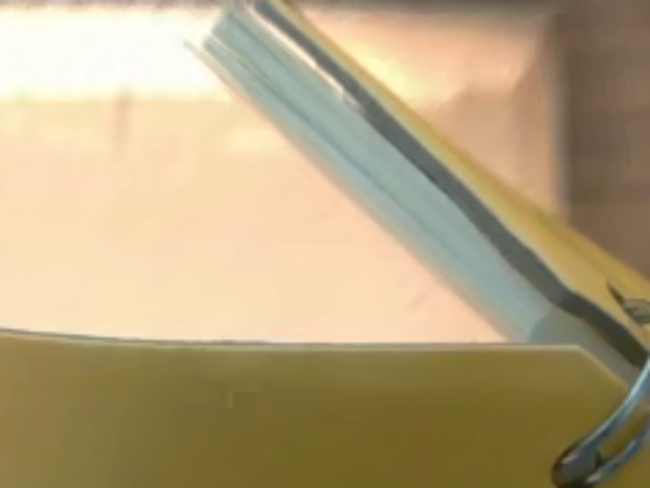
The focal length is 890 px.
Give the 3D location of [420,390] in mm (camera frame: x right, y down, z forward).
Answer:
(8, 12, 69)

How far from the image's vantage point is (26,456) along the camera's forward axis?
0.07 m

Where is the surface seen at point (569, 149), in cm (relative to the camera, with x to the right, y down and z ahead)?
(8.5, -3.2, 31.2)

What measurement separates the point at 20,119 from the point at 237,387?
0.20m

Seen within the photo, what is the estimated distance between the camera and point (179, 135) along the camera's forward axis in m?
0.25

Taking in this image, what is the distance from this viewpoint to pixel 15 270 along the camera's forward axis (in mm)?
247

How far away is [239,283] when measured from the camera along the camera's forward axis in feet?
0.80

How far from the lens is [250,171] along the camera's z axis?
24.9cm

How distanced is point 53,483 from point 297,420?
0.88 inches

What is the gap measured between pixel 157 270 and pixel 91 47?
0.06 metres

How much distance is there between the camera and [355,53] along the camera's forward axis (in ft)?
0.74

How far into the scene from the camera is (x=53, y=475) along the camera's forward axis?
75mm

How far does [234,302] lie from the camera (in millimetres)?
242

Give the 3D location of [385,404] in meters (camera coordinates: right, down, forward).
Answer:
(0.005, 0.013, 0.069)

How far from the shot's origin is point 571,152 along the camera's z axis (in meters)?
0.31

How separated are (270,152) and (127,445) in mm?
181
